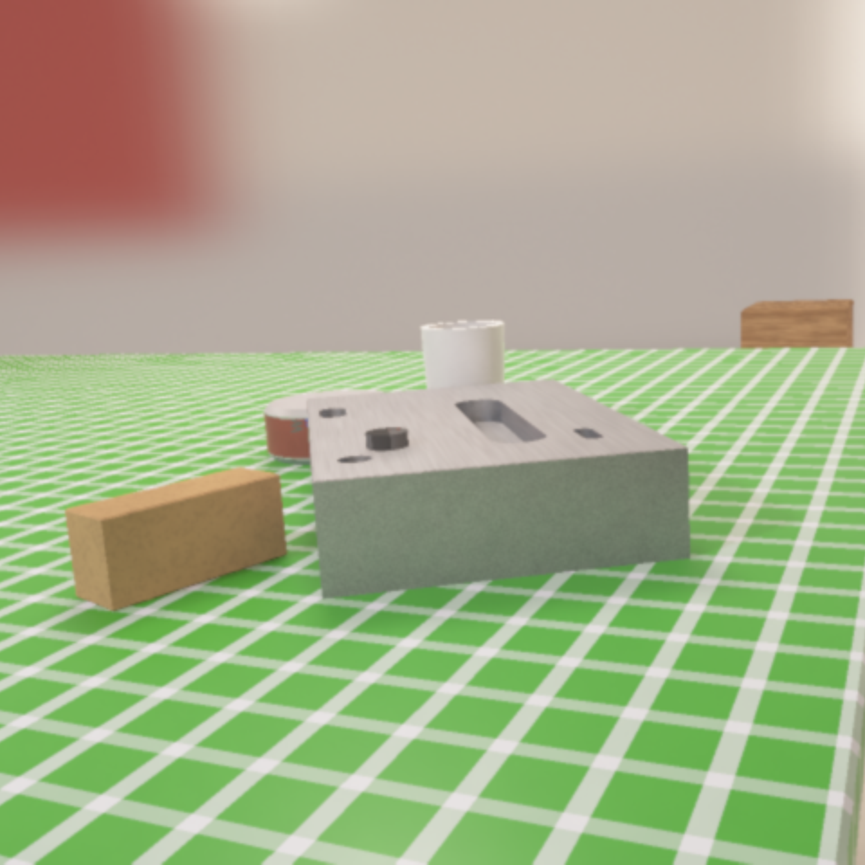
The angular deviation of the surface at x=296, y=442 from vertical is 0 deg.
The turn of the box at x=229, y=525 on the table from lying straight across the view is 46 deg.
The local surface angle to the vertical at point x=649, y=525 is 0 deg.
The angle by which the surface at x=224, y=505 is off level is 90 deg.
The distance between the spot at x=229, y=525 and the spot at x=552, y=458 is 5 inches.
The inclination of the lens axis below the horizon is 11 deg.
